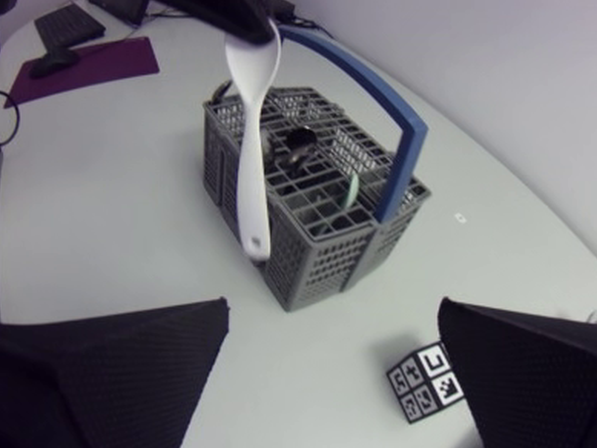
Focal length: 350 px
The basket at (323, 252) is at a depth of 0.271 m.
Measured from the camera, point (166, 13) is 0.915 m away.
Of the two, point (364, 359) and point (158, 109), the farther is point (158, 109).
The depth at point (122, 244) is 0.356 m.
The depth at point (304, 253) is 0.273 m.
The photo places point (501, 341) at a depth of 0.064 m.
